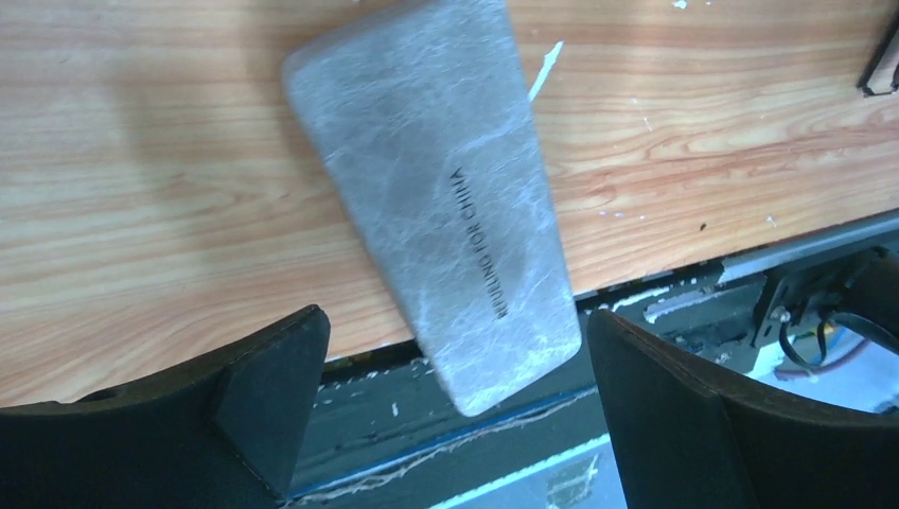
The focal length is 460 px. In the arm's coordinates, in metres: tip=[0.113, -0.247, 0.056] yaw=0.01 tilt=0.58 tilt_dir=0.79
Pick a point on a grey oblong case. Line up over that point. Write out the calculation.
Grey oblong case: pixel (444, 200)
Spot straight below the gripper: (437, 292)
Offset right in the image ≈ 0.002 m
Offset up in the image ≈ 0.034 m
Image right, in the arm's axes = (cos(yaw), sin(yaw)) = (cos(0.01), sin(0.01)) = (1.000, 0.010)
Image up, in the arm's axes = (-sin(yaw), cos(yaw)) = (-0.010, 1.000)
Move = offset right × image right + offset up × image up = 0.002 × (1.000, 0.010) + 0.034 × (-0.010, 1.000) = (0.002, 0.034) m
Target = tip + move = (0.113, -0.247) + (0.002, 0.034) = (0.115, -0.213) m
Length of the move = √(0.002² + 0.034²) = 0.034 m
Already lined up (within 0.02 m)? 0.034 ≥ 0.02, so no
